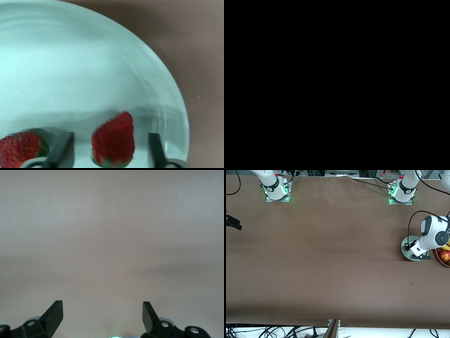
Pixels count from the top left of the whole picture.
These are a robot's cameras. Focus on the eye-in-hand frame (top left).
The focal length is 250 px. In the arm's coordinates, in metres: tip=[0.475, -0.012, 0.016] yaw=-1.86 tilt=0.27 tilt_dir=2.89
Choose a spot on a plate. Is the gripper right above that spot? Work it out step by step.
Plate: at (35, 62)
Going straight down, the gripper lands at: (110, 146)
Offset right in the picture ≈ -0.048 m
Offset up in the picture ≈ 0.053 m
Picture right, in the arm's axes = (cos(yaw), sin(yaw)) = (cos(-1.86), sin(-1.86)) = (-0.285, -0.958)
Picture up, in the arm's axes = (-sin(yaw), cos(yaw)) = (0.958, -0.285)
Move = offset right · picture right + offset up · picture up = -0.048 · (-0.285, -0.958) + 0.053 · (0.958, -0.285) = (0.064, 0.031) m
Target = tip + move = (0.475, -0.012) + (0.064, 0.031) = (0.539, 0.019) m
Distance to move = √(0.064² + 0.031²) = 0.071 m
Lined up (within 0.02 m)? 0.071 ≥ 0.02, so no
